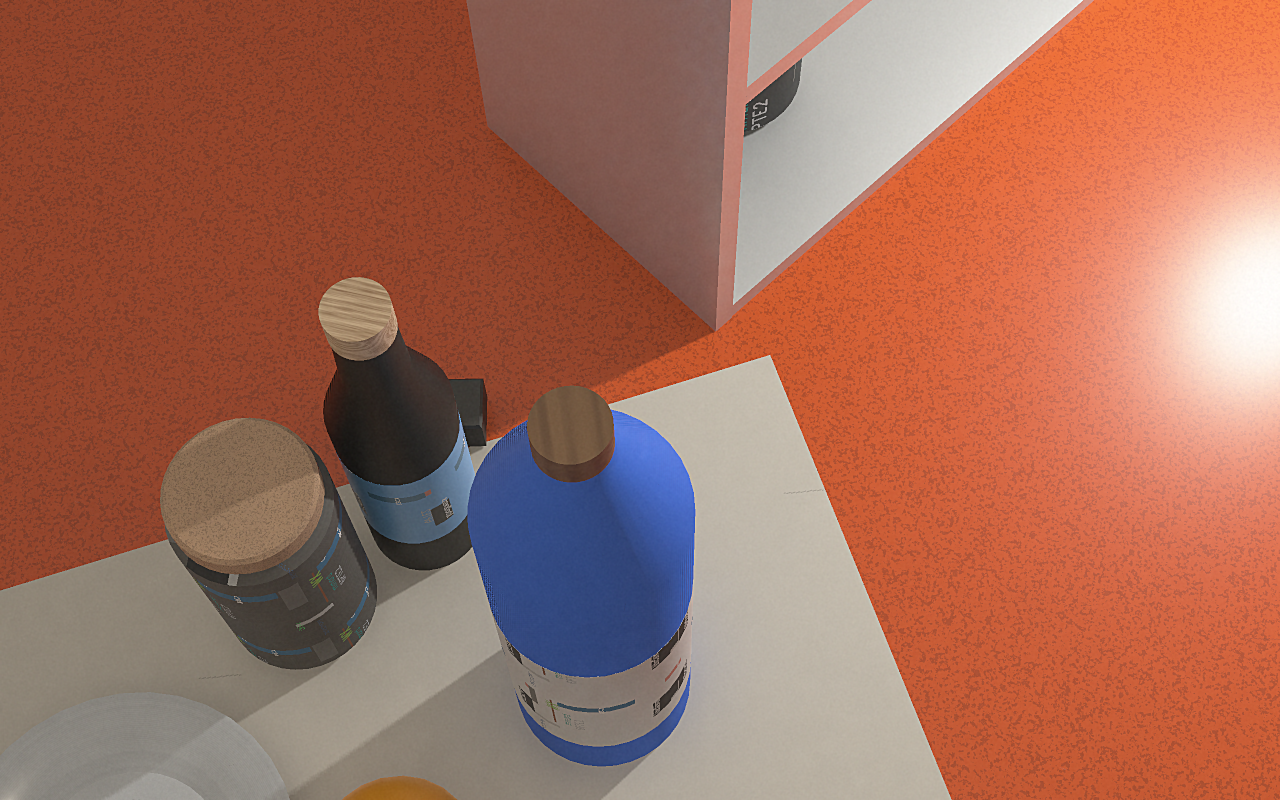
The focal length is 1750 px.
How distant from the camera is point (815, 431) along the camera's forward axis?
94.0cm

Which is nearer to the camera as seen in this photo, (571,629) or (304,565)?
(571,629)

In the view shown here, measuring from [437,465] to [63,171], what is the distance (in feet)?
1.190

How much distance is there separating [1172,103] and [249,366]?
1.820 feet

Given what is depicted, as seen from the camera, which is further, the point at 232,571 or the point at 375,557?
the point at 375,557

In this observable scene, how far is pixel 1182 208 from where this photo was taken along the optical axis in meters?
0.996

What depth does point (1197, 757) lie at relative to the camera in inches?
33.92

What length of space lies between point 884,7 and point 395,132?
0.987 ft

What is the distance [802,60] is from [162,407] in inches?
16.44

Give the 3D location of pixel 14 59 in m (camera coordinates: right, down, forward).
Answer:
(-0.378, -0.206, 1.055)

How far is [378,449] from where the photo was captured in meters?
0.778

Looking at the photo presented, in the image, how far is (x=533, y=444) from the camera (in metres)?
0.599

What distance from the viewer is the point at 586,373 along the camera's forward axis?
958 mm

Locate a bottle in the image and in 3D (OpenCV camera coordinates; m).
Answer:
(589, 575), at (-0.019, 0.064, 0.642)

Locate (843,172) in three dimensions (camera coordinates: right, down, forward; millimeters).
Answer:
(116, -130, 995)

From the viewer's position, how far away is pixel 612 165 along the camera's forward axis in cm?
92.1

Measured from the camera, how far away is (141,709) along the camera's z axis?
34.07 inches

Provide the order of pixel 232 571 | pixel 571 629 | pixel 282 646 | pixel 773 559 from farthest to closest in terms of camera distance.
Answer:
pixel 773 559 → pixel 282 646 → pixel 232 571 → pixel 571 629
